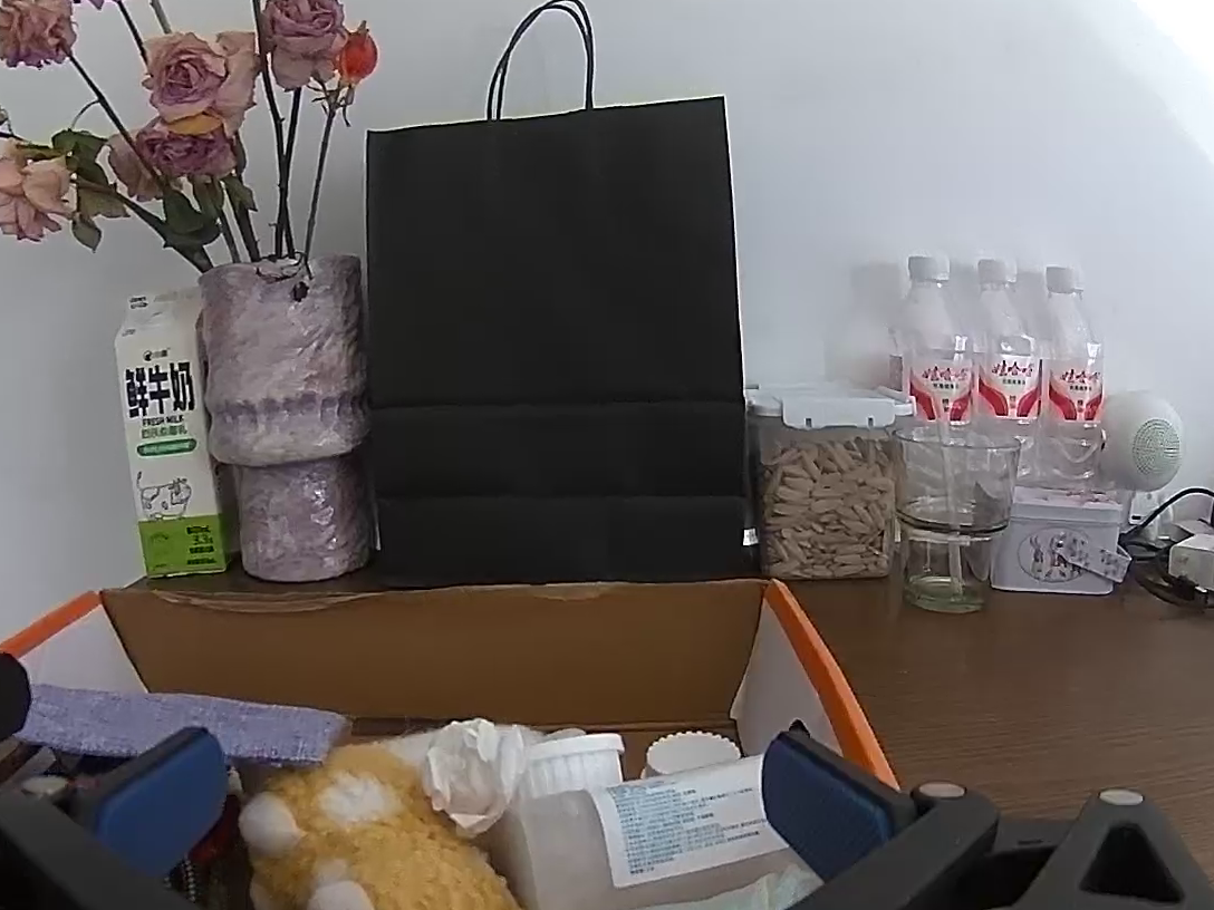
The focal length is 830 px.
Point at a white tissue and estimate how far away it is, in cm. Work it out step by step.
Position in the image: (472, 764)
Endpoints: (452, 820), (488, 720)
Size in the image = √((488 - 452)² + (820 - 720)²) = 106 px
Physical size ≈ 2.9 cm
Depth = focal length × physical size / size in the image = 830 × 2.9 / 106 = 22.7 cm
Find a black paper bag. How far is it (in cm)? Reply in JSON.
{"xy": [552, 265], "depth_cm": 52.1}
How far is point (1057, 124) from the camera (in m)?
0.497
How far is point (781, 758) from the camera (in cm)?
12.3
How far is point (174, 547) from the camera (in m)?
0.643
